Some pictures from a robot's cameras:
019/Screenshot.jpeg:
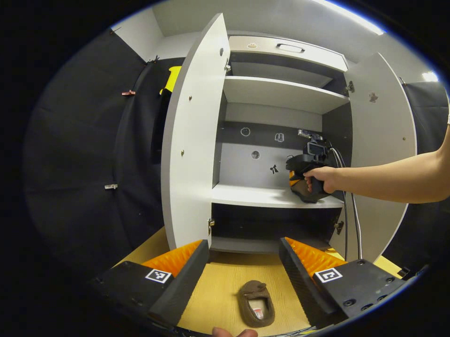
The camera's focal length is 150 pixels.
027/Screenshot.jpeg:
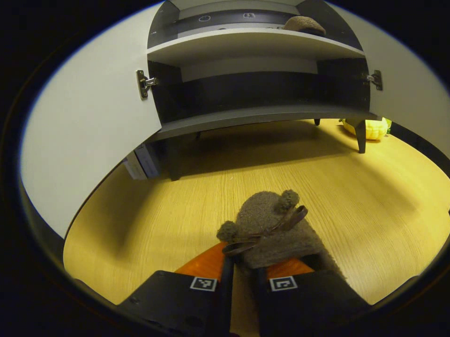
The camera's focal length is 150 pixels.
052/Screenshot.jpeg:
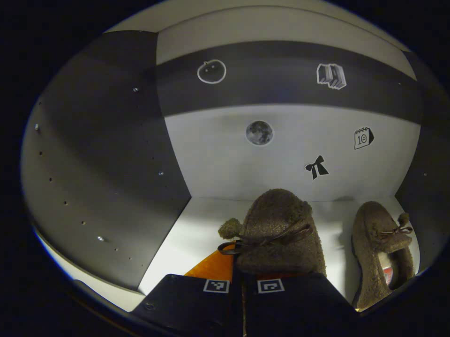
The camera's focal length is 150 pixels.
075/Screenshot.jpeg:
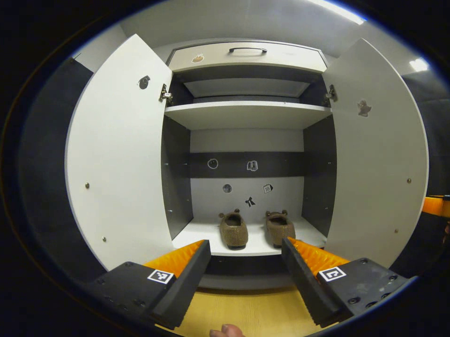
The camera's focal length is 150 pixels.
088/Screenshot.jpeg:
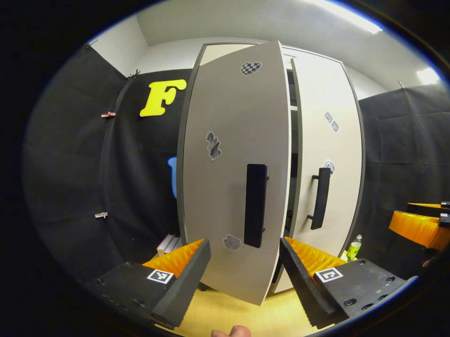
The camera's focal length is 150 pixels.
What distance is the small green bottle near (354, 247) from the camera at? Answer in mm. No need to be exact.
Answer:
About 415mm
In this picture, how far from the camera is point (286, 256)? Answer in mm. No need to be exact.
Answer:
About 103mm
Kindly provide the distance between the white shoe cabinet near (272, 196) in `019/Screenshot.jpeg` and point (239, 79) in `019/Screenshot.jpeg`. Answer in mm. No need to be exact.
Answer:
About 488mm
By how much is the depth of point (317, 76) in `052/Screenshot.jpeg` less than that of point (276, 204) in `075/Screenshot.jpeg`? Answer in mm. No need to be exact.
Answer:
477mm
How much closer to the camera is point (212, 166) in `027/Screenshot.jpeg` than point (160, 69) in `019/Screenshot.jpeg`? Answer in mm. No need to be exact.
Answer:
524mm
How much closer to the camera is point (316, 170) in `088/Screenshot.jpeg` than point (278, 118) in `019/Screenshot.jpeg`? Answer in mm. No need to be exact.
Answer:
443mm
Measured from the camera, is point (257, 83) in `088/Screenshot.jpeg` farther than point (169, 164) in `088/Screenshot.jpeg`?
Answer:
No
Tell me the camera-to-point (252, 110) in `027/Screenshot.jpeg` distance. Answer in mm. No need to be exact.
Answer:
About 267mm
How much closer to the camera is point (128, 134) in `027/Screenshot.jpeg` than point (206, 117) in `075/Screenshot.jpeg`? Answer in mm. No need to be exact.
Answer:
304mm
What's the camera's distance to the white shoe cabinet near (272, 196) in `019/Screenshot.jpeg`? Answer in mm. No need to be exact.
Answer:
About 501mm
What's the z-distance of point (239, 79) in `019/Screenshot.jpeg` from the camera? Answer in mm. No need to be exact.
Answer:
About 436mm
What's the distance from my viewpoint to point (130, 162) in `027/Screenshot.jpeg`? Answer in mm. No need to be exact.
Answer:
About 347mm
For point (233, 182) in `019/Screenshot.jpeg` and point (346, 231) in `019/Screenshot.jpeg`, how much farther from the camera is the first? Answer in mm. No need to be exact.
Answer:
About 400mm
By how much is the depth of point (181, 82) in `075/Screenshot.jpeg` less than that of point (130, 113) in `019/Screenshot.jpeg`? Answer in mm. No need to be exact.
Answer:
366mm
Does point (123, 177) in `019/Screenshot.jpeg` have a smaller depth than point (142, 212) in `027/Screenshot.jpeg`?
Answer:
No
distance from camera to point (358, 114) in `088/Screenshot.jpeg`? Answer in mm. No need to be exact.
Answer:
About 282mm
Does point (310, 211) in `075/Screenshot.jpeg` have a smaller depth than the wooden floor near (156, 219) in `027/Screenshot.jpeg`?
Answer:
No
